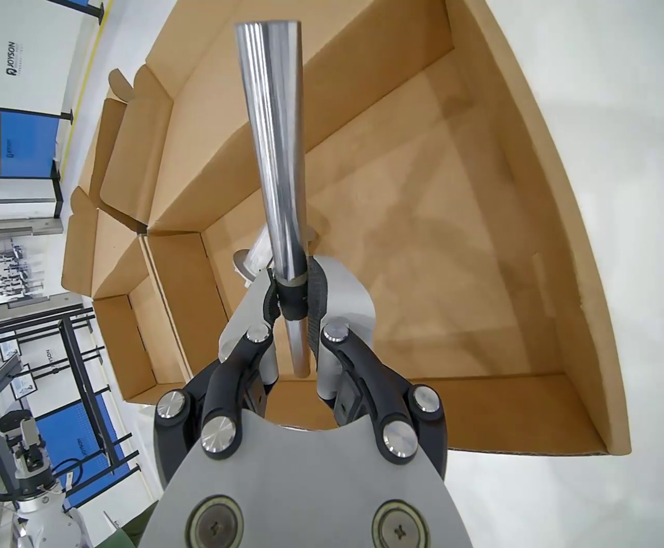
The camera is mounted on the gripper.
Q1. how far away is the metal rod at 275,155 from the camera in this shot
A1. 81 millimetres.

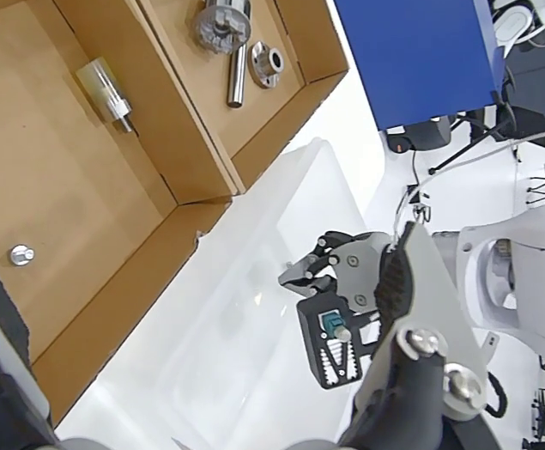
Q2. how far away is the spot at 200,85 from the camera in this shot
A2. 411 millimetres.

